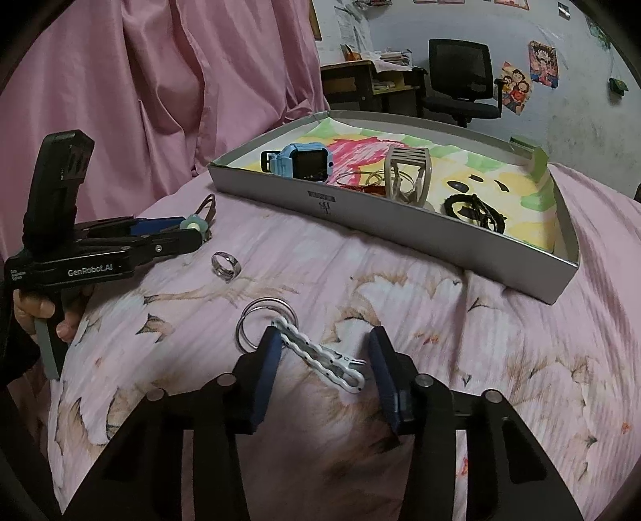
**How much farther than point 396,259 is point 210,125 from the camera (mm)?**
~365 millimetres.

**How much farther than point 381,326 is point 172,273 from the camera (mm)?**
~39 millimetres.

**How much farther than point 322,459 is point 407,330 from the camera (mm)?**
~40 millimetres.

